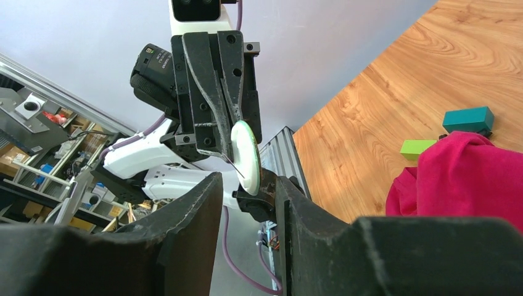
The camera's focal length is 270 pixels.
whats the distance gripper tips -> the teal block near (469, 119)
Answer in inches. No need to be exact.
Around 14 in, I'd say.
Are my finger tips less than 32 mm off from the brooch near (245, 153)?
Yes
